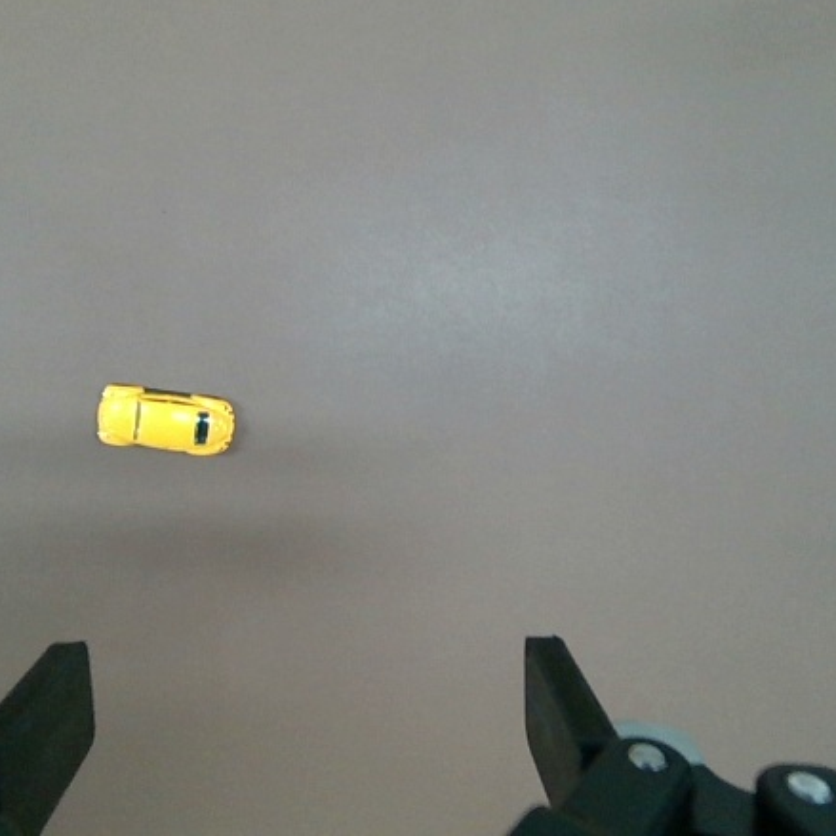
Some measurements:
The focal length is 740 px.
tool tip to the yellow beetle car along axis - 15.4 inches
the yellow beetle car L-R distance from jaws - left 5.4 inches
